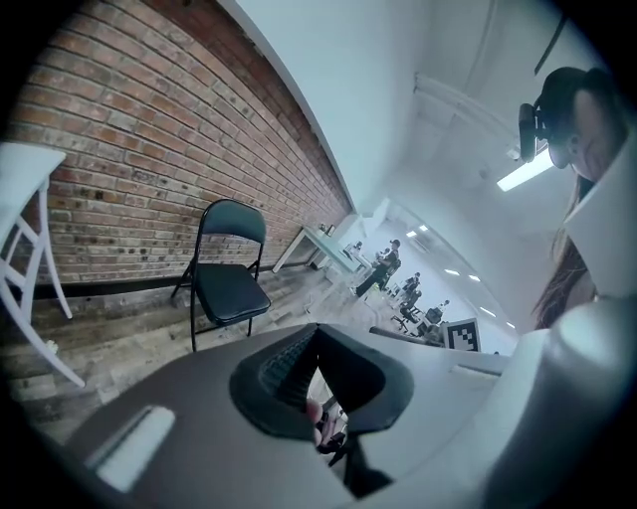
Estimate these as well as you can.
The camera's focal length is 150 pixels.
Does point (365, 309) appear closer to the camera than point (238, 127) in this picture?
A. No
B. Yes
A
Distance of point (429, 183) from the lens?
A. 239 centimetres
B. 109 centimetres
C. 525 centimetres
A
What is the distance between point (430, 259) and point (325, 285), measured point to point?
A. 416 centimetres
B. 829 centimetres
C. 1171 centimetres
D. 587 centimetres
A
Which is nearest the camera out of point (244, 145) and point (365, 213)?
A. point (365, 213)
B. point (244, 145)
B
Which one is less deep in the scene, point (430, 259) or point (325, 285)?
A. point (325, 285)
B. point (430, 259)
A
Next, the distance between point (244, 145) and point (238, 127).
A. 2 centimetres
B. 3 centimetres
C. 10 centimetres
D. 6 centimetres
C
